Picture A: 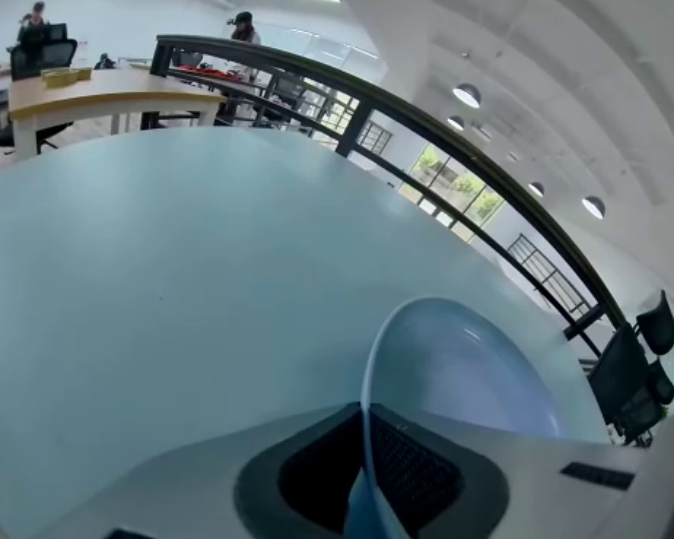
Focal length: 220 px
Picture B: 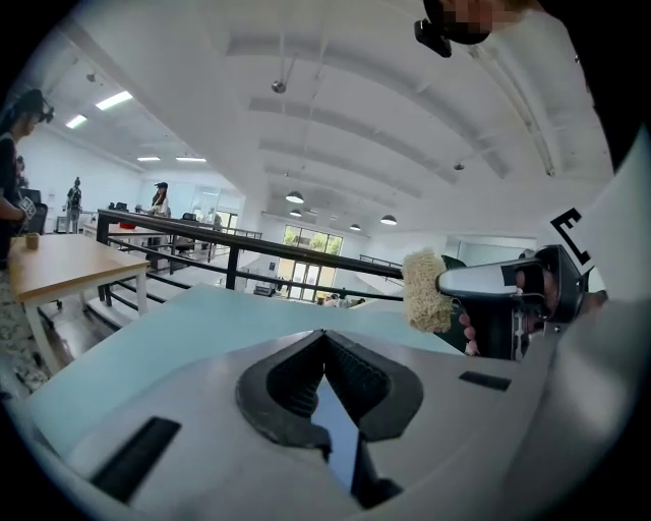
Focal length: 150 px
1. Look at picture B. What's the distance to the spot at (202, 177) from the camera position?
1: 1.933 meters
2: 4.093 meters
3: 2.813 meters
2
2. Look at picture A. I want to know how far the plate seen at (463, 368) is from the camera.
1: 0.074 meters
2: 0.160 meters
2
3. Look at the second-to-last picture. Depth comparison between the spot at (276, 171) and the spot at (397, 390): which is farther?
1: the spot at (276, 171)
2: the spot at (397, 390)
1
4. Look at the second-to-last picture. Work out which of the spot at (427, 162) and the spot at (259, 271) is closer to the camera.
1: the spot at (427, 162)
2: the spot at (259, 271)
2
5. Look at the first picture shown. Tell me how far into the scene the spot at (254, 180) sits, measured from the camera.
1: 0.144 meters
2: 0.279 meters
2
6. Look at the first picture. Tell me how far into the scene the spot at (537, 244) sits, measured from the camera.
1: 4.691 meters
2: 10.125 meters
1
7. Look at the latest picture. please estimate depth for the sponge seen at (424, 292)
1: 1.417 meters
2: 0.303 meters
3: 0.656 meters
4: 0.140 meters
4
